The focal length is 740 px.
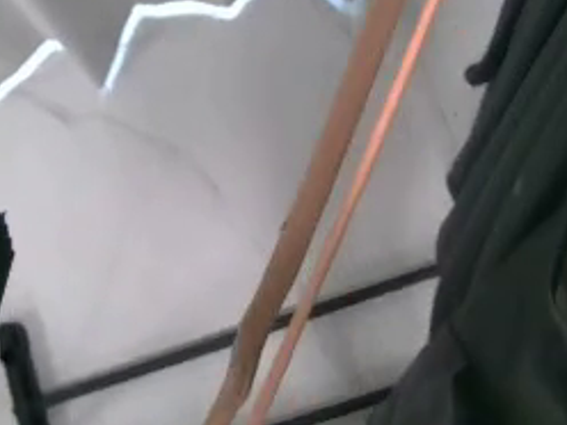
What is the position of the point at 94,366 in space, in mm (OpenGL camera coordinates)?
(-283, -230, -1070)

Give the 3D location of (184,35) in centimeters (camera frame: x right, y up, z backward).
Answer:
(-16.1, 28.1, -117.9)

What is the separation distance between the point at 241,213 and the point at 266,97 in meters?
0.19

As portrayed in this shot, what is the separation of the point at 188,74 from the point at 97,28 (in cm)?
15.5

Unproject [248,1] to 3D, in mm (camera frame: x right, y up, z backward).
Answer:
(-59, 332, -1180)

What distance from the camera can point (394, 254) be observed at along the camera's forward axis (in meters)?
1.08

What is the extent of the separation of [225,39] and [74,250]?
0.41 metres

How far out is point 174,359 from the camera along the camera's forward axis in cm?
105.3

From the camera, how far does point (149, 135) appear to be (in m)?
1.15

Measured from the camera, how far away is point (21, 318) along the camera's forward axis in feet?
3.60

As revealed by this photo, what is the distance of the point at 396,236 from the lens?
1084 mm

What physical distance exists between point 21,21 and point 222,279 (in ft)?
1.61

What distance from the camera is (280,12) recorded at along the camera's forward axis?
1.17 metres

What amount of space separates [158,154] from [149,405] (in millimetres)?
384

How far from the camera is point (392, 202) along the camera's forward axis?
1095 mm

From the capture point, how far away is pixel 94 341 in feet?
3.54

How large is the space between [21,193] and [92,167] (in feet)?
0.40

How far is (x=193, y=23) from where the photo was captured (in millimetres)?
1181
